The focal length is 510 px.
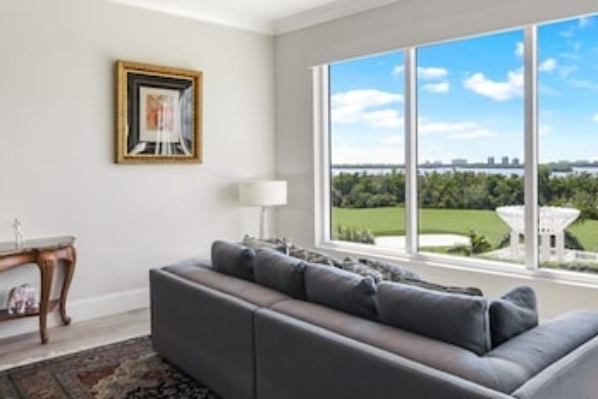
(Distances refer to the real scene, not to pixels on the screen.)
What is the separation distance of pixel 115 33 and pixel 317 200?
2.40 meters

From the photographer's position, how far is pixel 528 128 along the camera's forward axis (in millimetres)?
3553

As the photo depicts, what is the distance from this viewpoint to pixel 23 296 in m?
4.04

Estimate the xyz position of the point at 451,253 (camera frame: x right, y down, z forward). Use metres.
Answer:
(1.31, 0.46, 4.24)

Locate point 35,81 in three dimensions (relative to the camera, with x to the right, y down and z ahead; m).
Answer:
(-2.01, -0.93, 4.23)

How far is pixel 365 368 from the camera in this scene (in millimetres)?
1843

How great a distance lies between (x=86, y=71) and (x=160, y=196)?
4.07ft

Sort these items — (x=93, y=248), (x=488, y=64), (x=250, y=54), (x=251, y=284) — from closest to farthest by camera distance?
(x=251, y=284) → (x=488, y=64) → (x=93, y=248) → (x=250, y=54)

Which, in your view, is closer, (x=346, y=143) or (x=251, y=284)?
(x=251, y=284)

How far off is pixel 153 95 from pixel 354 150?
1938mm

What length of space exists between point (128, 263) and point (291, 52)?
2.65 metres

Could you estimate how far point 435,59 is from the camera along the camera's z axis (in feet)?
13.9

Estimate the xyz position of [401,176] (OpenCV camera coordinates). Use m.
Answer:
(0.97, -0.22, 4.64)

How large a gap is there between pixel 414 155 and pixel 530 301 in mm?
2695

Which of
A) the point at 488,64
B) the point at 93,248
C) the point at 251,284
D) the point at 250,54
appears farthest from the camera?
the point at 250,54

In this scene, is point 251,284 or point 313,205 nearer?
point 251,284

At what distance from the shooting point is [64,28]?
170 inches

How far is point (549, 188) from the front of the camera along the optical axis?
3509mm

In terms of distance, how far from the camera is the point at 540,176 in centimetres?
355

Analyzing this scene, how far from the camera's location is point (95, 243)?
4592 mm

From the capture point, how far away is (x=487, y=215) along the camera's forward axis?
3.96 meters

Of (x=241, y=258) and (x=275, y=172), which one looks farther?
(x=275, y=172)

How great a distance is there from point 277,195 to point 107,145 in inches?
62.1
